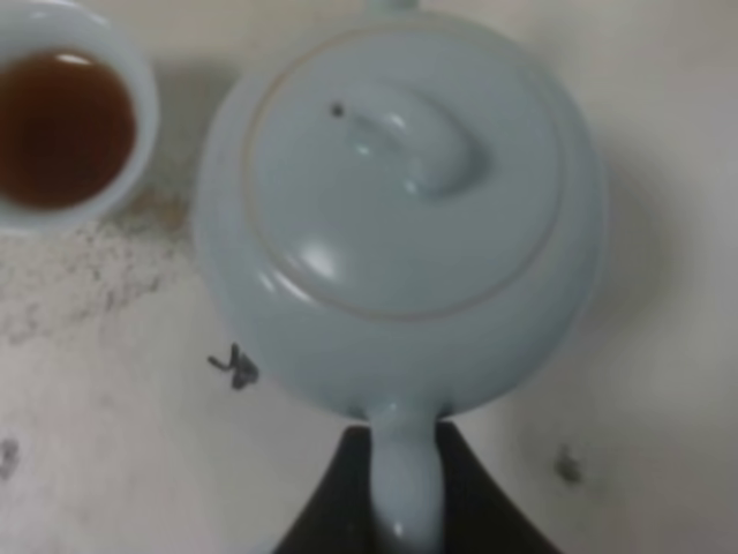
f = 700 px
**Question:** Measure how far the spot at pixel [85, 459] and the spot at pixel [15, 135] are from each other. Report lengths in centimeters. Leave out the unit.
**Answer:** 9.0

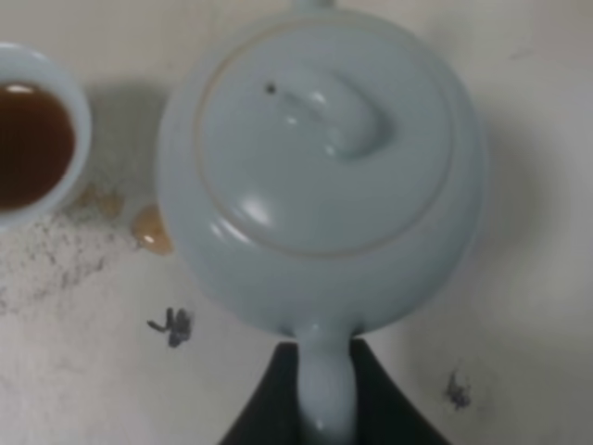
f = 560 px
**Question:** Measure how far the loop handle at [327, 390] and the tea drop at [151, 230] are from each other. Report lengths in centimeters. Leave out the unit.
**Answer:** 12.6

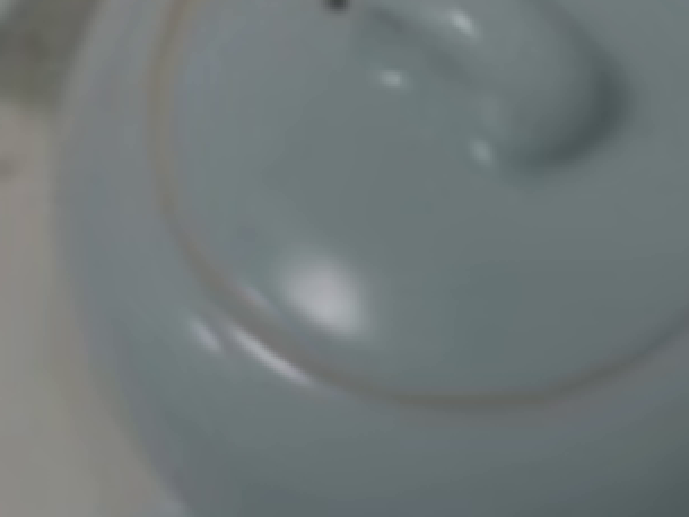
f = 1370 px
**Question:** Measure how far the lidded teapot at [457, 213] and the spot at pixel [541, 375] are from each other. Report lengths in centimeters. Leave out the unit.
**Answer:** 1.6

